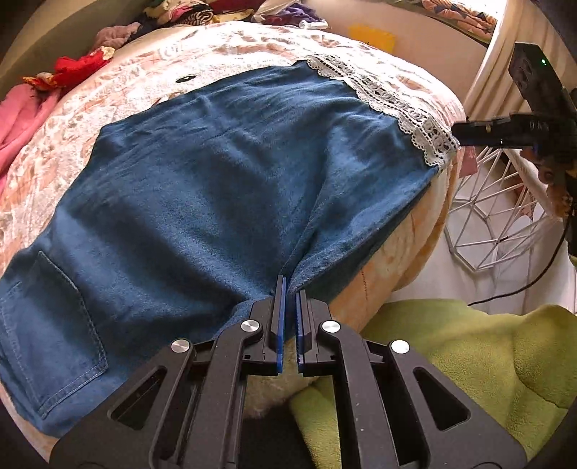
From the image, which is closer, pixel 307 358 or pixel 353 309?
pixel 307 358

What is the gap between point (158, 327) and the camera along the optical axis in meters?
0.098

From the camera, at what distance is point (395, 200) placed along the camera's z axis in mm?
137

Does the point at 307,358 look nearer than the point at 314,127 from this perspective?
Yes

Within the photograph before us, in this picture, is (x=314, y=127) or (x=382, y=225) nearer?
(x=382, y=225)

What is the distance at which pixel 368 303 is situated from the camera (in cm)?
16.2

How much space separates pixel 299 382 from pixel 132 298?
13.0 cm

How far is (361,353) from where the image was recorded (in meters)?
0.061

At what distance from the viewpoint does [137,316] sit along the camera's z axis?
95 millimetres

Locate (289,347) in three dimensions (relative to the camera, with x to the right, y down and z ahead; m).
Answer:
(0.001, 0.074, 0.125)

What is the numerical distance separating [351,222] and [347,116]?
0.097 metres

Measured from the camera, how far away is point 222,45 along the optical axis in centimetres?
31.5

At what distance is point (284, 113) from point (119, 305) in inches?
6.95

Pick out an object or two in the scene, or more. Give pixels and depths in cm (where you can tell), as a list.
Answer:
- blue denim pants (202, 188): 13.4 cm
- white wire basket (501, 217)
- bed (152, 72): 27.4 cm

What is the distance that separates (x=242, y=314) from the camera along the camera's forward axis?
106 millimetres

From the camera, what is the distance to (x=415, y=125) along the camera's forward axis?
0.166m

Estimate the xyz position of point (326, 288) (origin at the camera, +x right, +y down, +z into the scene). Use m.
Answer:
(0.022, 0.033, 0.123)

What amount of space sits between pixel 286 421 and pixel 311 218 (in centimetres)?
15.1
